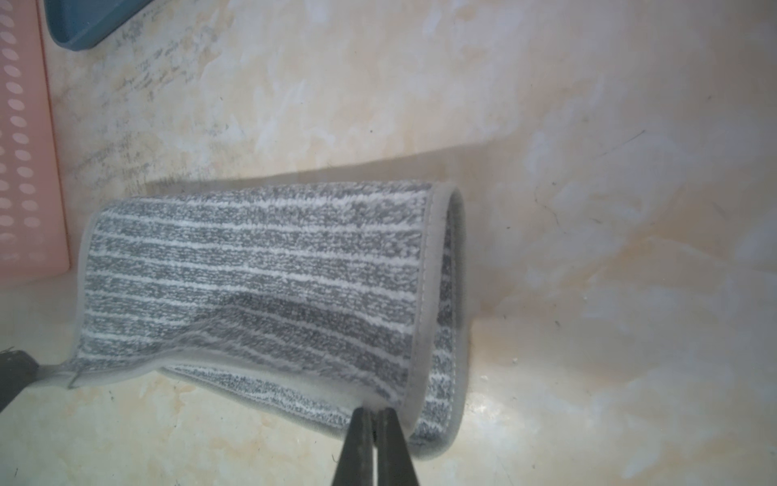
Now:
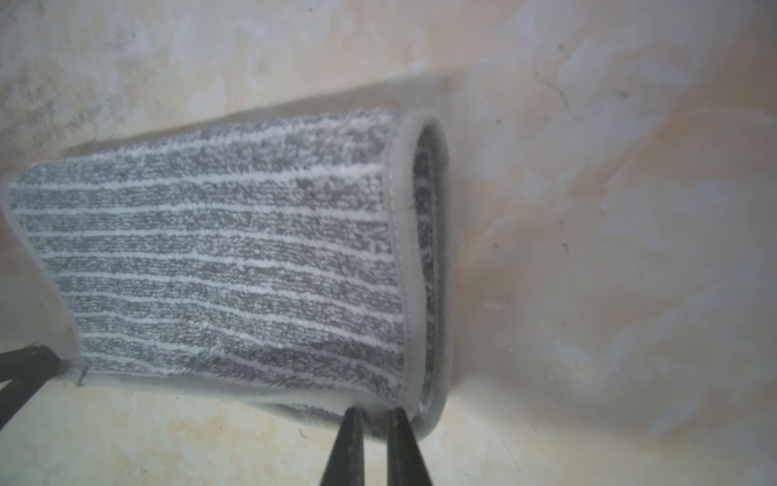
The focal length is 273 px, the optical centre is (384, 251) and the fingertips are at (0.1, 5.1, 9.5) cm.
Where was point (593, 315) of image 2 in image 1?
[578, 377]
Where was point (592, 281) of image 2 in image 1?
[577, 352]
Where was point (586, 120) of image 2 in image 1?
[572, 235]
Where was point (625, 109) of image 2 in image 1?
[599, 232]
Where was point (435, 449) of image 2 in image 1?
[450, 479]
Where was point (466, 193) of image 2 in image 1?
[483, 276]
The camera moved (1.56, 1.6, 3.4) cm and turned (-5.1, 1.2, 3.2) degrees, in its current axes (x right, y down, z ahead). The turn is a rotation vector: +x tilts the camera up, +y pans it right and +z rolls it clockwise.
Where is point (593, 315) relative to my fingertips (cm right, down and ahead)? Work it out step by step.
In image 1: (578, 377)
Lens distortion: small
Corrected for the turn = (578, 377) rotated by (5.1, -1.2, -3.2) degrees = (569, 337)
Parallax in x = 569 - 593 = -24 px
Pixels from centre = 569 - 384 = 185 px
Depth = (focal length * move right - pixels from centre * move ahead) / parallax = (273 * 1.56 - 185 * 3.4) / (-24) = (425.88 - 629) / (-24) = -203.12 / (-24) = 8.5 cm
Right of the camera ≈ 6.5 cm
Down from the camera ≈ 1.8 cm
From the fingertips = (right, down, depth) - fingertips = (6.5, 1.8, 8.5) - (0.1, 5.1, 9.5) = (6.4, -3.3, -1.0) cm
Would closing now pinch that exact spot? no
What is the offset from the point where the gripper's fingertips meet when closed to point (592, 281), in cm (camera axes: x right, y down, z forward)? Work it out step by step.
In image 1: (577, 352)
Lens distortion: small, but non-square pixels can throw off triangulation
Estimated depth ≈ 8.9 cm
Right of the camera = (x - centre x) * depth / focal length = (592 - 384) * 8.9 / 273 = 6.8 cm
Down from the camera = (y - centre y) * depth / focal length = (281 - 251) * 8.9 / 273 = 1.0 cm
From the fingertips = (right, down, depth) - fingertips = (6.8, 1.0, 8.9) - (0.1, 5.1, 9.5) = (6.7, -4.1, -0.6) cm
Would closing now pinch that exact spot? no
